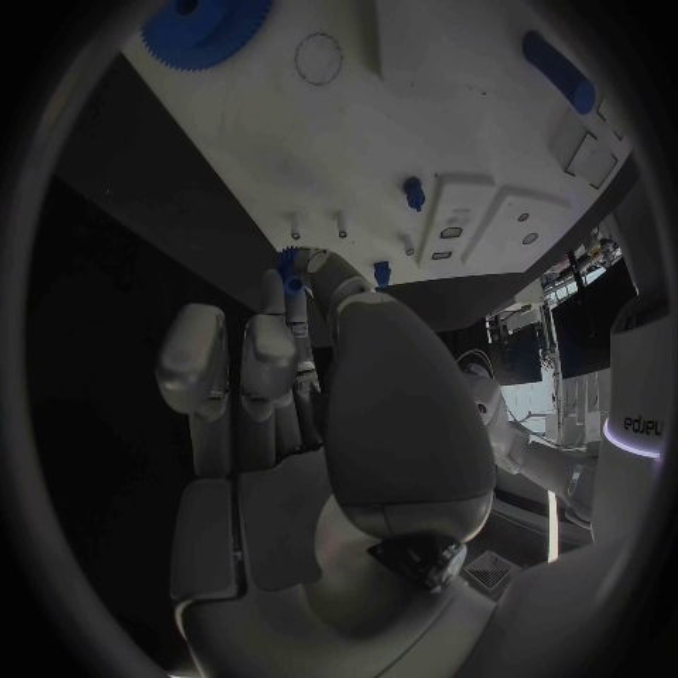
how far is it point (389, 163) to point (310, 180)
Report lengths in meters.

about 0.057 meters

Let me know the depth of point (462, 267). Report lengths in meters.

about 0.231 meters

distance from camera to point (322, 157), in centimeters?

about 10.4 centimeters

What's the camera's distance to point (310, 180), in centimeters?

about 11.9 centimeters

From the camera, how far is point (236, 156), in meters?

about 0.092 meters

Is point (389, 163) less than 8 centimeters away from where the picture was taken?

no

